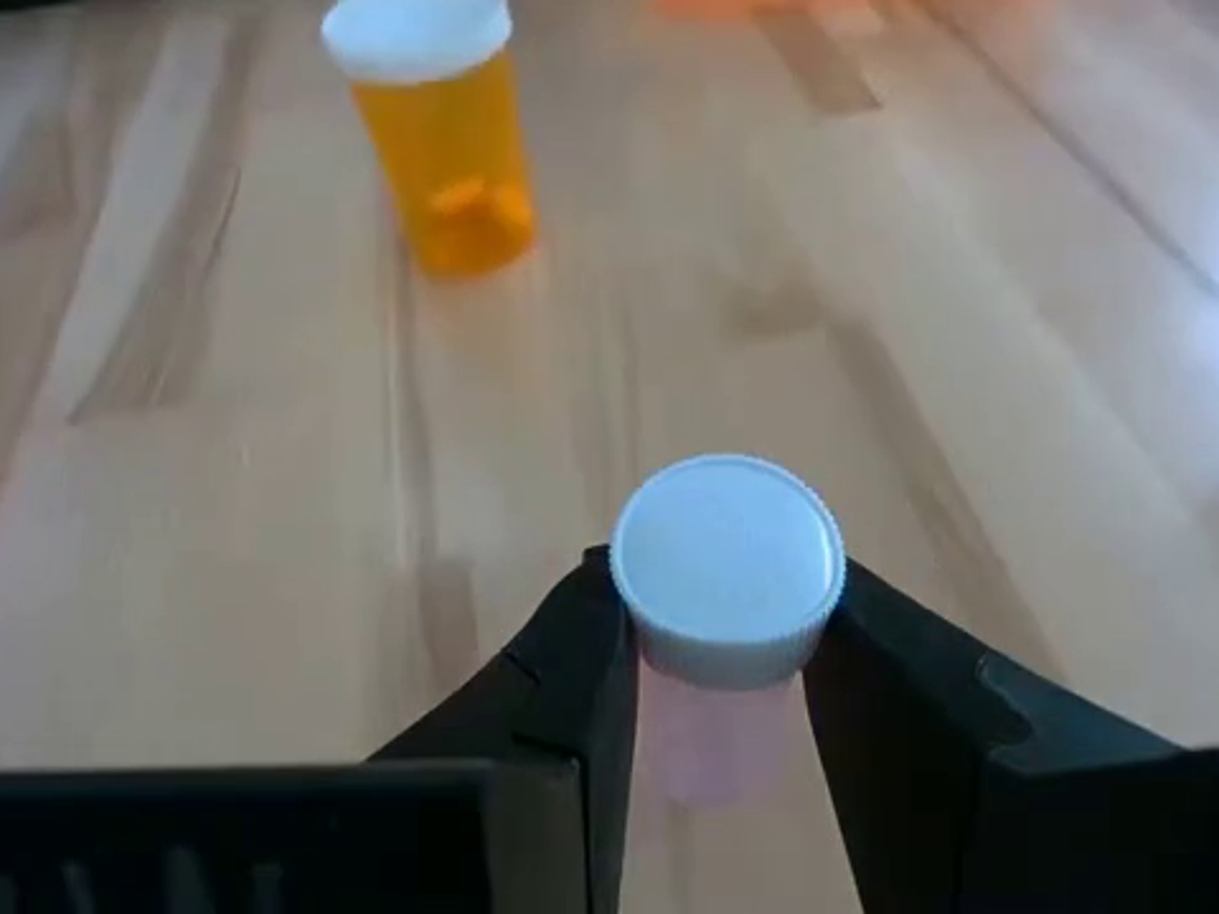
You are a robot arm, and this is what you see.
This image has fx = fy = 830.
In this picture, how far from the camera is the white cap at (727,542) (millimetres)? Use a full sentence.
The z-distance from the camera to the white cap at (727,542) is 90 mm.
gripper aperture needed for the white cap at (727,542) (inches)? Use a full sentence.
The estimated width of the white cap at (727,542) is 1.0 in.
